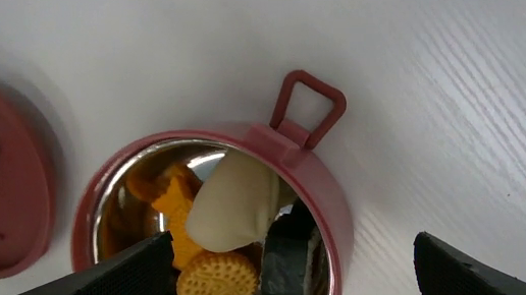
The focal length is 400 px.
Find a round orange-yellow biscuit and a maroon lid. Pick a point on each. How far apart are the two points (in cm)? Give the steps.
Round orange-yellow biscuit: at (215, 284), depth ≈ 23.8 cm
Maroon lid: at (13, 172), depth ≈ 28.8 cm
Gap across the image ≈ 17.3 cm
Depth gap = 28.8 - 23.8 = 5.0 cm
Straight-line distance = sqrt(gap across the image^2 + depth gap^2) = sqrt(17.3^2 + 5.0^2) = 18.0 cm
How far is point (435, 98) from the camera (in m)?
0.218
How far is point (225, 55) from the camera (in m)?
0.238
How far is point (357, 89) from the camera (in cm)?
22.6
